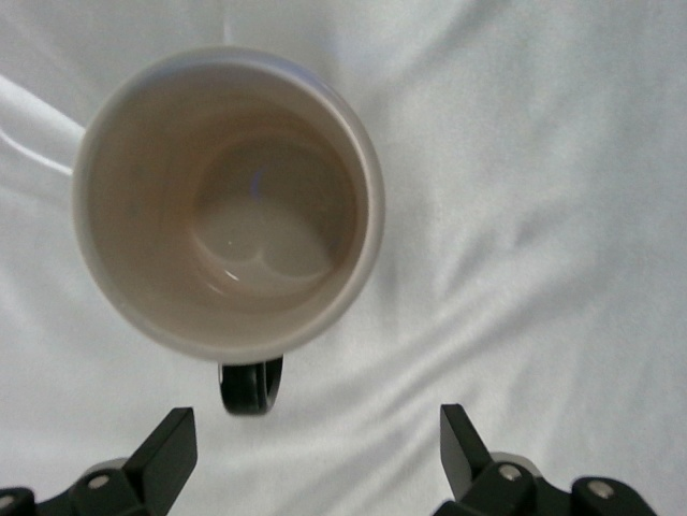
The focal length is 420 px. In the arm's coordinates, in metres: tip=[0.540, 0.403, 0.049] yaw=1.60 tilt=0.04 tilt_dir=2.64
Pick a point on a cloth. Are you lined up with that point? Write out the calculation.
Cloth: pixel (523, 298)
Spot straight below the gripper: (321, 375)
Offset right in the image ≈ 0.099 m
Offset up in the image ≈ 0.036 m
Image right, in the arm's axes = (cos(yaw), sin(yaw)) = (cos(1.60), sin(1.60)) = (-0.029, 1.000)
Image up, in the arm's axes = (-sin(yaw), cos(yaw)) = (-1.000, -0.029)
Move = offset right * image right + offset up * image up = 0.099 * (-0.029, 1.000) + 0.036 * (-1.000, -0.029) = (-0.039, 0.098) m
Goal = tip + move = (0.540, 0.403) + (-0.039, 0.098) = (0.501, 0.501) m
Distance to move = sqrt((-0.039)^2 + 0.098^2) = 0.105 m
Lined up (within 0.02 m)? 0.105 >= 0.02, so no
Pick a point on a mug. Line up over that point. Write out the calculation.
Mug: pixel (228, 196)
Spot straight below the gripper: (321, 375)
Offset right in the image ≈ -0.042 m
Offset up in the image ≈ 0.087 m
Image right, in the arm's axes = (cos(yaw), sin(yaw)) = (cos(1.60), sin(1.60)) = (-0.029, 1.000)
Image up, in the arm's axes = (-sin(yaw), cos(yaw)) = (-1.000, -0.029)
Move = offset right * image right + offset up * image up = -0.042 * (-0.029, 1.000) + 0.087 * (-1.000, -0.029) = (-0.086, -0.045) m
Goal = tip + move = (0.540, 0.403) + (-0.086, -0.045) = (0.454, 0.358) m
Distance to move = sqrt((-0.086)^2 + (-0.045)^2) = 0.097 m
Lined up already (within 0.02 m)? 0.097 >= 0.02, so no
